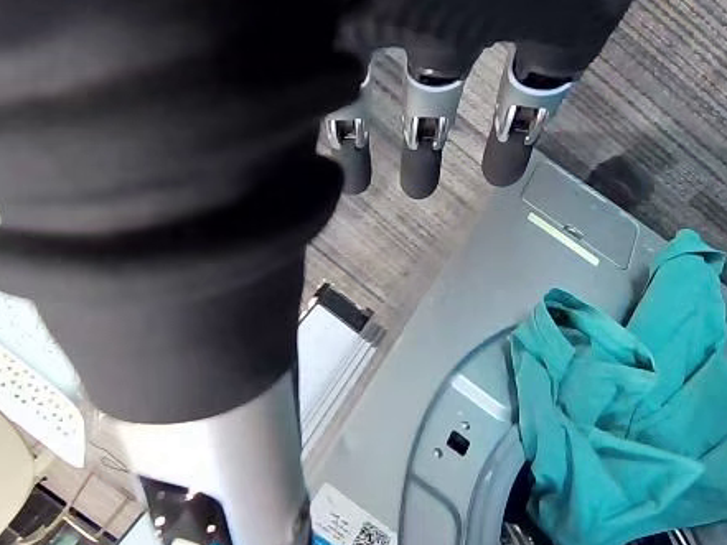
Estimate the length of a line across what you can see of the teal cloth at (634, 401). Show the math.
Actual size ≈ 21.2 cm
Endpoints: (592, 307), (690, 526)
Size in the image = √((690 - 592)² + (526 - 307)²) = 240 px
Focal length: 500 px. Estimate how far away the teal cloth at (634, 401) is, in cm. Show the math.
Distance from the camera = focal length · actual size / size in the image = 500 · 21.2 / 240 = 44.2 cm
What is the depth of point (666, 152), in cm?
56.7
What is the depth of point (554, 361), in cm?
44.7
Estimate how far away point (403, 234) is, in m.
0.848
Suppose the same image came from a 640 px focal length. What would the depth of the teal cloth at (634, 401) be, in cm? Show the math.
Distance from the camera = focal length · actual size / size in the image = 640 · 21.2 / 240 = 56.5 cm
